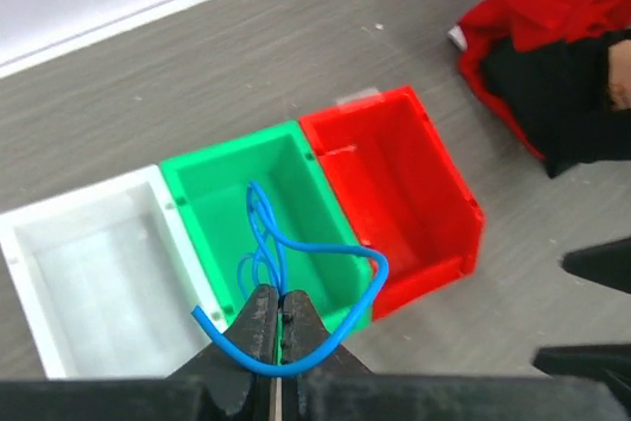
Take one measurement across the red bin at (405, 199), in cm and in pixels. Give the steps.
True size ≈ 18.0 cm
Edge pixels: (365, 99), (436, 288)
Apparent size = √((436 − 365)² + (288 − 99)²) = 202 px
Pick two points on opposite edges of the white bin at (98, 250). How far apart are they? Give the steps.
True size ≈ 11.8 cm
Edge pixels: (26, 315), (195, 255)
Apparent size = √((195 − 26)² + (315 − 255)²) = 179 px
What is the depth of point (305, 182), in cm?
43.2
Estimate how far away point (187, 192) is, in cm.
44.2
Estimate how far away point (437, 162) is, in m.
0.458
